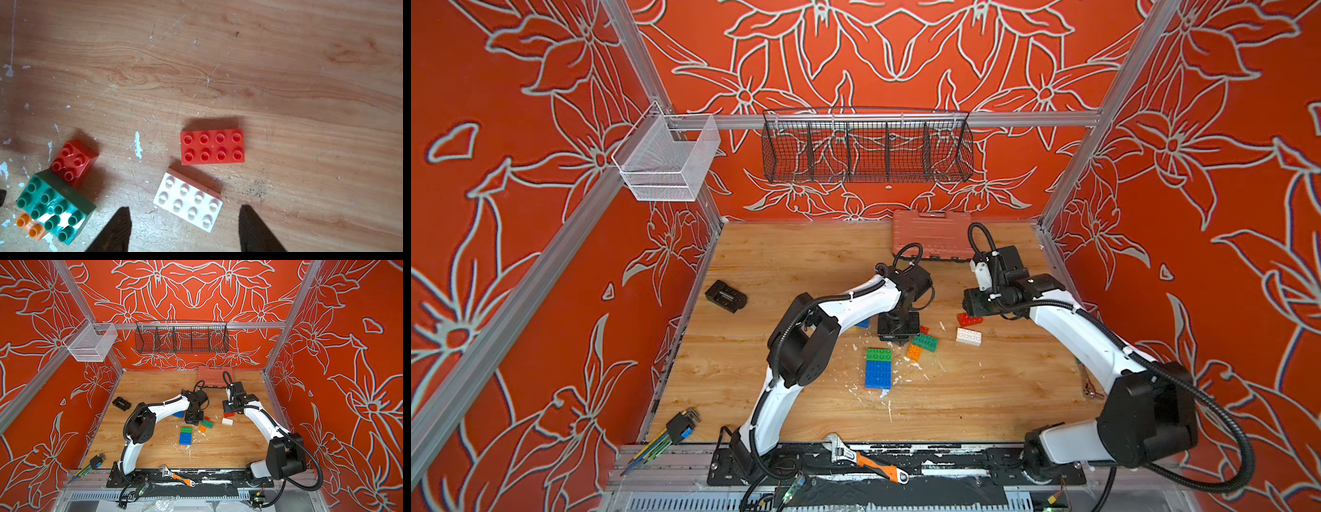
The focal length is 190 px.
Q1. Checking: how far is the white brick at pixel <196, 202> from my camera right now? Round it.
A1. 20 cm

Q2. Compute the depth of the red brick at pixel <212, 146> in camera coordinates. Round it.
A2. 20 cm

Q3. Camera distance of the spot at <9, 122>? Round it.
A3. 21 cm

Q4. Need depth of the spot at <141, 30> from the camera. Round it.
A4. 21 cm

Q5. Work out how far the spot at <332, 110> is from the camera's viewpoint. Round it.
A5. 22 cm

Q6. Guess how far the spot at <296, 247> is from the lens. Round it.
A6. 23 cm

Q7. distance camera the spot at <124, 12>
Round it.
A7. 21 cm

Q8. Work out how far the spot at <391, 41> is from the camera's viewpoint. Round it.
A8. 22 cm

